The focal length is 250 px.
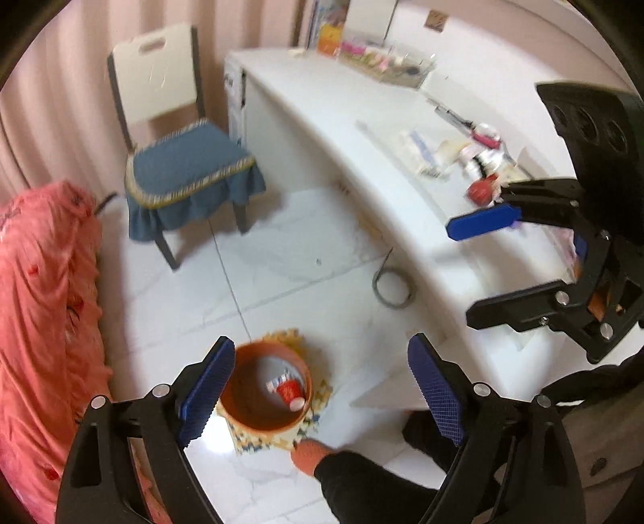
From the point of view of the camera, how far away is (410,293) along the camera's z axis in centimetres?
107.5

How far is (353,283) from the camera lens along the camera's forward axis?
1.051 meters

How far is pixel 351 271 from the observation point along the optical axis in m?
1.080

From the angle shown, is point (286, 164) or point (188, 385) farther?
point (286, 164)

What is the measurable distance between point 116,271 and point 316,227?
1.009 metres

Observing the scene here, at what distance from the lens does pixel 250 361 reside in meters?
0.716

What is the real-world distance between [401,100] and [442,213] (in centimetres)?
45.1

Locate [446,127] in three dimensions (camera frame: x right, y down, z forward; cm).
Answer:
(32.6, -38.3, 48.6)

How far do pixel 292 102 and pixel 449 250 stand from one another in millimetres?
395

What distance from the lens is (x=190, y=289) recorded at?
91.6 centimetres

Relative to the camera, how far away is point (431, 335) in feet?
3.260

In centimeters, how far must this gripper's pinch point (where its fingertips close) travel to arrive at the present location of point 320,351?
79.4

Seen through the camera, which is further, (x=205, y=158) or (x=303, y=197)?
(x=303, y=197)

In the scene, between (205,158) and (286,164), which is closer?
(205,158)

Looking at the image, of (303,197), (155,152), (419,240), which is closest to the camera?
(419,240)

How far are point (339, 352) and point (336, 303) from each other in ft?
0.660

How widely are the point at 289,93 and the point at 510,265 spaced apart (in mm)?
524

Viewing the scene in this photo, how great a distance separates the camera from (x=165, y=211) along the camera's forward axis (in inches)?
25.80

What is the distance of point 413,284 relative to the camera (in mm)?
1103

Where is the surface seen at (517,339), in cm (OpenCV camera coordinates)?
(24.2, 7.6, 22.3)

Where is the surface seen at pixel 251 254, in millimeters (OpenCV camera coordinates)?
(-292, -99, 1039)

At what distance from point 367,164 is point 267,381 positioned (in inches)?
25.57

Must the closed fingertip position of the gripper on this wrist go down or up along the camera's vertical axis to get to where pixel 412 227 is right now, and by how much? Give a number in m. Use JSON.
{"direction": "up", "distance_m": 0.092}

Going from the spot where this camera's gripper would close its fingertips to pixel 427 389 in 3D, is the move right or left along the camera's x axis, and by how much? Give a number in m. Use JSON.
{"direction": "right", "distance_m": 0.046}

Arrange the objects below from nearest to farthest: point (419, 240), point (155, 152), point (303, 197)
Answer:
point (419, 240)
point (155, 152)
point (303, 197)

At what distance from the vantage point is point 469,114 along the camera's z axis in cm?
54.0

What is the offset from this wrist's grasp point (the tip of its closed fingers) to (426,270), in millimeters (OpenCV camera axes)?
(116, -43, 120)
